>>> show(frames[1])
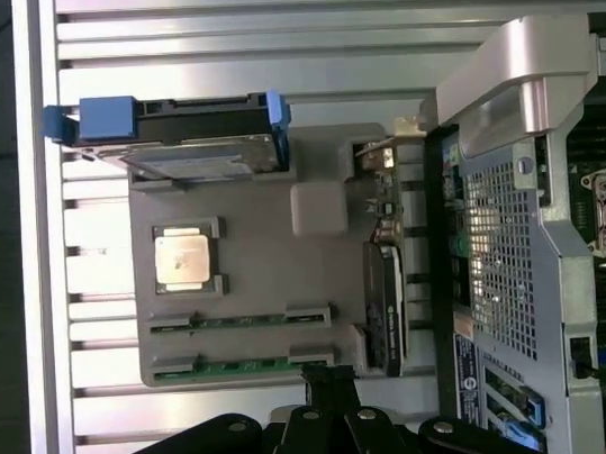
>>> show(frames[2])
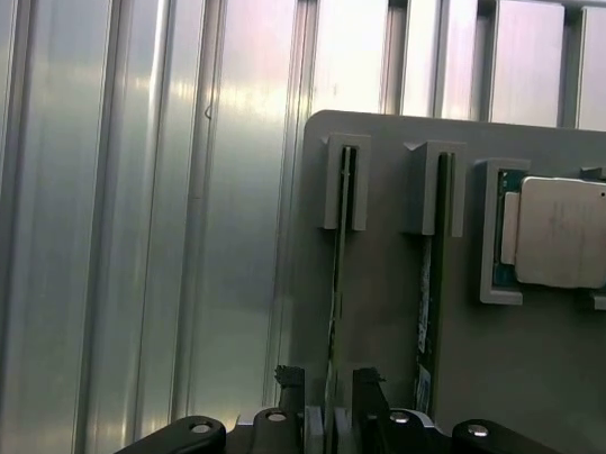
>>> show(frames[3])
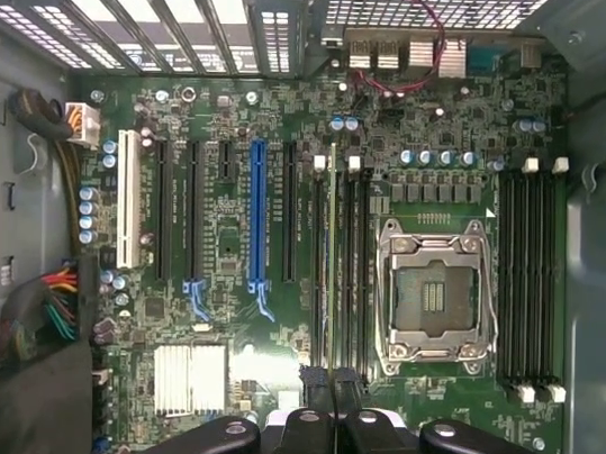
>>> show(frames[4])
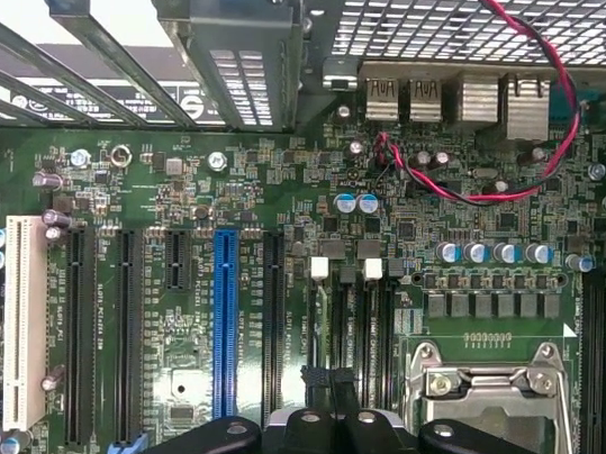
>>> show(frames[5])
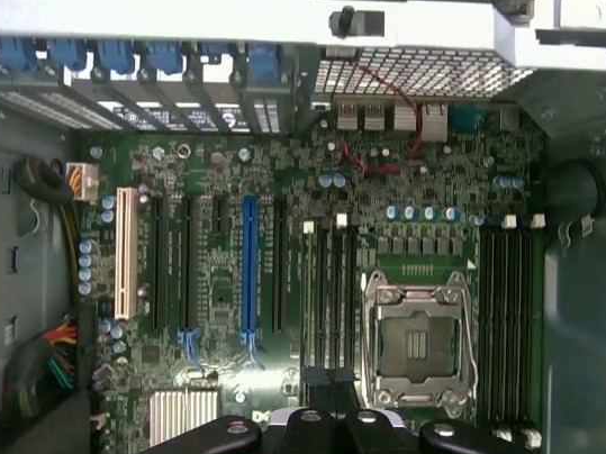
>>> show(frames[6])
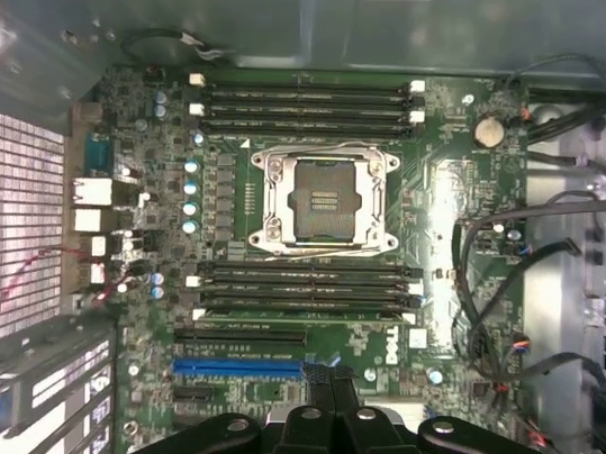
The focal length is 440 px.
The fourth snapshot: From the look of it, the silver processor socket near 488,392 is 19.5 centimeters from the camera.
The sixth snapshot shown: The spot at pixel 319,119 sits 31.2 centimeters from the camera.
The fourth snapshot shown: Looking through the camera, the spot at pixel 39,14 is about 8.8 centimeters away.
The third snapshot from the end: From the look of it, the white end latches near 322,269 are 17.9 centimeters from the camera.
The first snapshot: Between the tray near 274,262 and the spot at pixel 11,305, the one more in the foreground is the tray near 274,262.
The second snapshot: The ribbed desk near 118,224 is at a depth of 18.9 centimeters.
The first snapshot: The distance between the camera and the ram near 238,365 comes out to 36.1 centimeters.
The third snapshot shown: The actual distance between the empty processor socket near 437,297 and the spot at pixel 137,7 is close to 23.7 centimeters.
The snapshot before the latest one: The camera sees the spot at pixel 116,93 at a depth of 21.5 centimeters.
